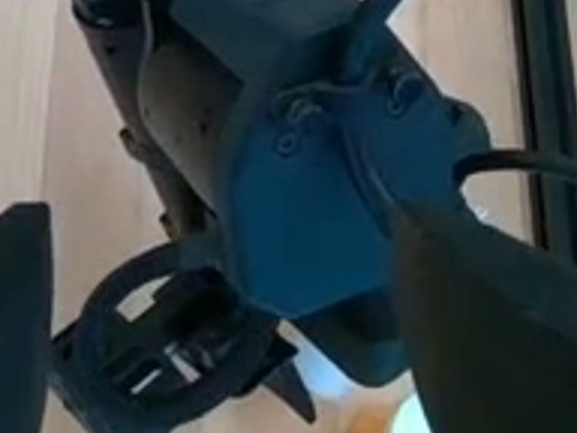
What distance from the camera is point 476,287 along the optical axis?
92 millimetres

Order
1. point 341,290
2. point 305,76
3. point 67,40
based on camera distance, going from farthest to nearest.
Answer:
point 67,40 > point 341,290 > point 305,76

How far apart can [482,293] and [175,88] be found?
153 mm

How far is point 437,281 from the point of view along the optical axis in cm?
10.0

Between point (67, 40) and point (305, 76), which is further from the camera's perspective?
point (67, 40)

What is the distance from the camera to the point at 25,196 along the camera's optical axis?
0.448 metres

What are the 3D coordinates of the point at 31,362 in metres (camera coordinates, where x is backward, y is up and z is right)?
(-0.091, -0.014, -0.024)

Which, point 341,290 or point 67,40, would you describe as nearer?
point 341,290

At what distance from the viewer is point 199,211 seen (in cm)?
30.7

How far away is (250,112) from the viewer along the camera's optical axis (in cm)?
20.9

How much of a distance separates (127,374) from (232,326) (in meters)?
0.038

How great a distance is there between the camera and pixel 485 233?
0.339 feet

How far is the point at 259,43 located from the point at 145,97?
0.164 ft

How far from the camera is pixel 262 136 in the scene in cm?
21.1

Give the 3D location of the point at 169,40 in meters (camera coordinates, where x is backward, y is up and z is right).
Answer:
(-0.242, 0.044, -0.030)

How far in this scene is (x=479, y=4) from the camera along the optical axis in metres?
0.534

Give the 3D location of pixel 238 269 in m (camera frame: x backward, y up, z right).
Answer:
(-0.228, -0.012, -0.012)

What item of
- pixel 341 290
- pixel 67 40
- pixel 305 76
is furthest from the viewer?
pixel 67 40

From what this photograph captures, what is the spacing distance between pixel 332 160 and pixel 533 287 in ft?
0.439

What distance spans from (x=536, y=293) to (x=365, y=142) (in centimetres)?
13.4

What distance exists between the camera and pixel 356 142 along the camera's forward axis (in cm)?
22.0

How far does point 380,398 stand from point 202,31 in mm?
278
